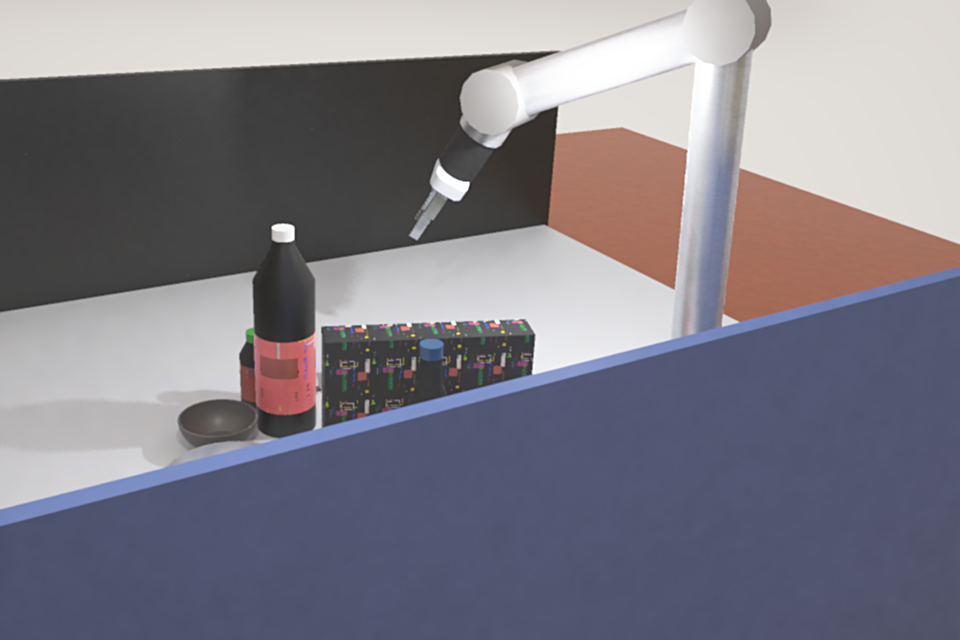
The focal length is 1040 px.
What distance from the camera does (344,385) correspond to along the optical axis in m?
1.42

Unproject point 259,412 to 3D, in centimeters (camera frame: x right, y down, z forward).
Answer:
(-32.4, 13.6, 152.3)

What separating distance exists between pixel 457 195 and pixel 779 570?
0.75 meters

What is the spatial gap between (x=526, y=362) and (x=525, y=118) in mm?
384

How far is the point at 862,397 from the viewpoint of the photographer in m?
1.22

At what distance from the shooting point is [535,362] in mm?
1804

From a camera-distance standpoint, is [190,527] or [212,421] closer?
[190,527]

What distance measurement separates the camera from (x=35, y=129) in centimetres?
178.4

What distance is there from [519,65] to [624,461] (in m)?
0.77

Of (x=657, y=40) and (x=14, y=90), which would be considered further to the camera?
(x=14, y=90)

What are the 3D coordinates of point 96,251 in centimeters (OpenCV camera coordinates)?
(-71.1, -12.7, 192.1)

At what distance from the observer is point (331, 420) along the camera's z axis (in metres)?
1.44

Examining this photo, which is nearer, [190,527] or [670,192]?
[190,527]

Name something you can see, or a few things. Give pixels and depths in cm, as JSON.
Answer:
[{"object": "bottle", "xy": [284, 339], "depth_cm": 145.7}]

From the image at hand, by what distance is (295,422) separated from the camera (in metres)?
1.52

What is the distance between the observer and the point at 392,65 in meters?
2.12

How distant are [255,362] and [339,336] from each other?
0.17 m

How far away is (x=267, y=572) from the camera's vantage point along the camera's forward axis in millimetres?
821
